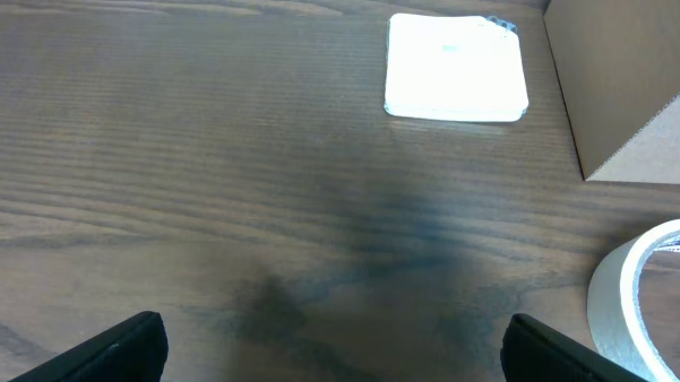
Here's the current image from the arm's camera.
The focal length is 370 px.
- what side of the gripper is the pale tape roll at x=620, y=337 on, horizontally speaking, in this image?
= right
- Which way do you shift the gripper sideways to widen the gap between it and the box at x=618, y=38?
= left
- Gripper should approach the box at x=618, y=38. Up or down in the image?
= up
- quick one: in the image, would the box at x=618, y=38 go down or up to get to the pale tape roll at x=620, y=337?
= down
